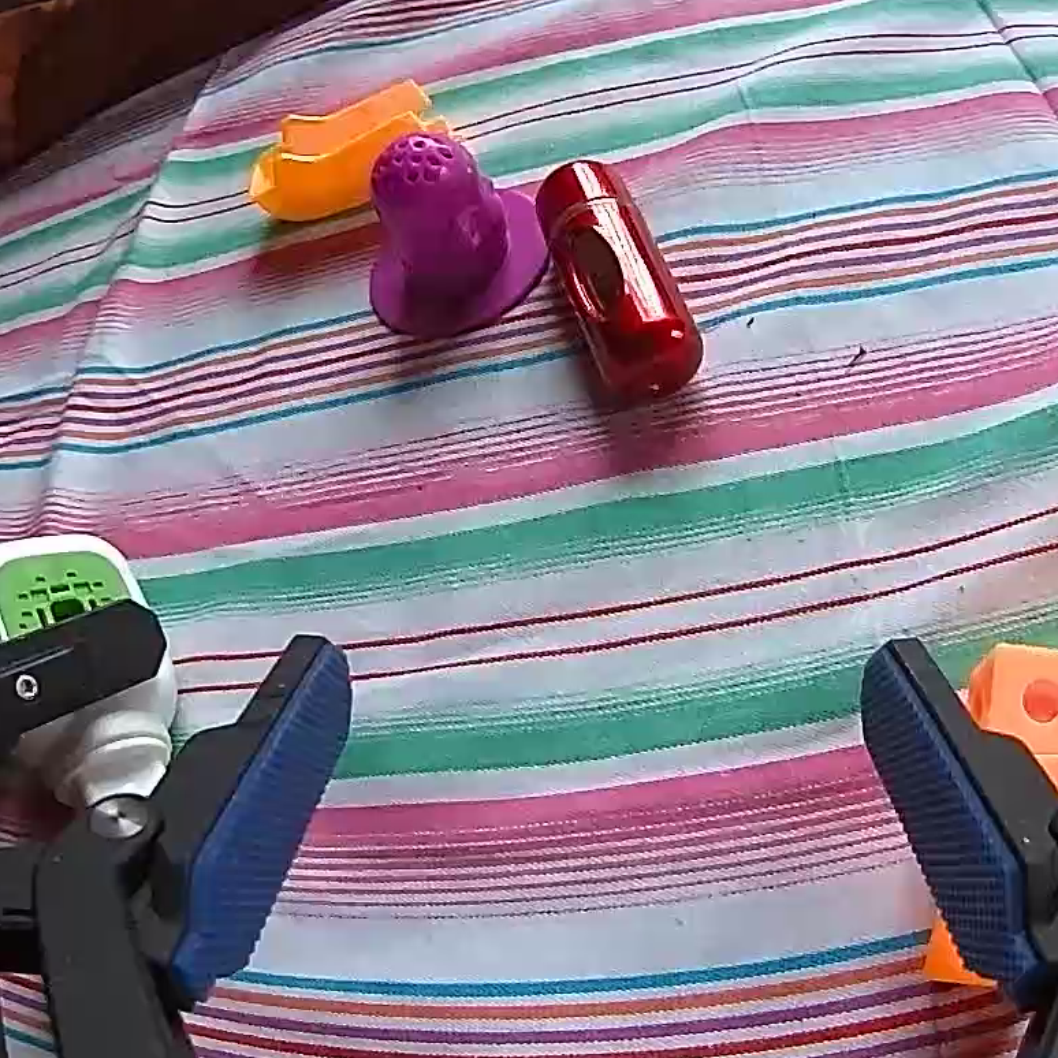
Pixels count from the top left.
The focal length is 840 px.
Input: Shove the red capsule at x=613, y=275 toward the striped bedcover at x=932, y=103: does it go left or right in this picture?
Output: right
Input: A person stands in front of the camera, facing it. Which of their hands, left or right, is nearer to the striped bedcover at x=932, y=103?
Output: left
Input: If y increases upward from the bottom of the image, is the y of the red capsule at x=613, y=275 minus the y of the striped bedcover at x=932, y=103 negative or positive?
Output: negative
